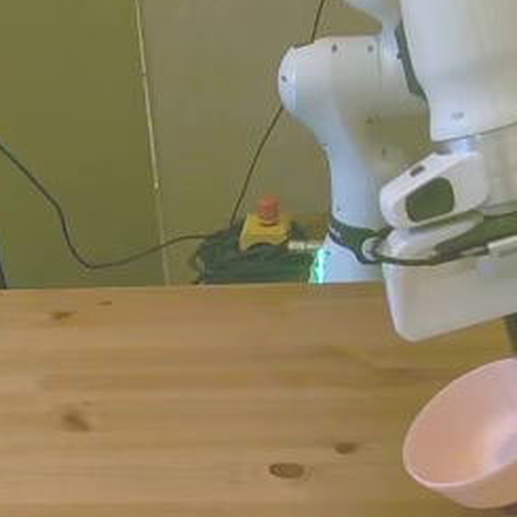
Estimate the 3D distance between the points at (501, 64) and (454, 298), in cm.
15.0
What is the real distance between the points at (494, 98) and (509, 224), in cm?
8.0
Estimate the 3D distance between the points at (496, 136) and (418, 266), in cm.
9.7
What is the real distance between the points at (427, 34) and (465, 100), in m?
0.045
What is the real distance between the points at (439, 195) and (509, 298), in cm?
8.9
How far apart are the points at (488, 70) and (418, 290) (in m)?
0.143
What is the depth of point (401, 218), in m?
0.529
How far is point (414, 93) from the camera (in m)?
0.576
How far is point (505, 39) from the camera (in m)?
0.482
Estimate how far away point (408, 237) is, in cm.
53.8
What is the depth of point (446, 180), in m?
0.518
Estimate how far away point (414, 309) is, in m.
0.561
